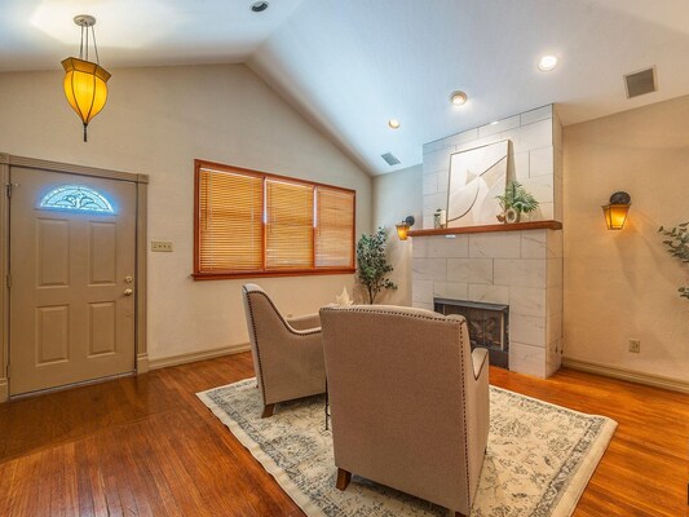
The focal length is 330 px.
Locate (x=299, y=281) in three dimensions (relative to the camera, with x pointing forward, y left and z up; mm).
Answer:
(5045, 667, -338)

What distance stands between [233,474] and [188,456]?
1.30ft

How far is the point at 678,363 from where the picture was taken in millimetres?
2945

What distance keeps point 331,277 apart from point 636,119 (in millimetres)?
4238

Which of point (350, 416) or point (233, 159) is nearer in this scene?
point (350, 416)

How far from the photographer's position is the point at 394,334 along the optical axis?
146cm

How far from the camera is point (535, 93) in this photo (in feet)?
11.1

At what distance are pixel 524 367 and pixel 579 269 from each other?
126 cm

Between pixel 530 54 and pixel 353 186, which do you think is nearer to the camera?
pixel 530 54

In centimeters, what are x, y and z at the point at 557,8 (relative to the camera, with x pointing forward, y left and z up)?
(264, -178, 208)

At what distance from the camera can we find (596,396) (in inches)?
114

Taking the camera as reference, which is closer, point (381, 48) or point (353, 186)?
point (381, 48)

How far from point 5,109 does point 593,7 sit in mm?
5012

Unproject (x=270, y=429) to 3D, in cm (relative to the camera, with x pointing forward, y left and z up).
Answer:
(245, 53, -124)

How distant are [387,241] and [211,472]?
4.26m

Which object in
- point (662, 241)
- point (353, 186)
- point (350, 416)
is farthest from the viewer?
point (353, 186)

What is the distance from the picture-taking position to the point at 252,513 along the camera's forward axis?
1.69m

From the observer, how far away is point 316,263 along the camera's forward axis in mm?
5264

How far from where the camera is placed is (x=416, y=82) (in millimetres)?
3782

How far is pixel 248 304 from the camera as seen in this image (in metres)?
2.50

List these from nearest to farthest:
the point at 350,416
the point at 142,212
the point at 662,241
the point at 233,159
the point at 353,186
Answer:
1. the point at 350,416
2. the point at 662,241
3. the point at 142,212
4. the point at 233,159
5. the point at 353,186

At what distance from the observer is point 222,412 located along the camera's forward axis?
2737mm

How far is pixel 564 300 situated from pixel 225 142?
4531mm
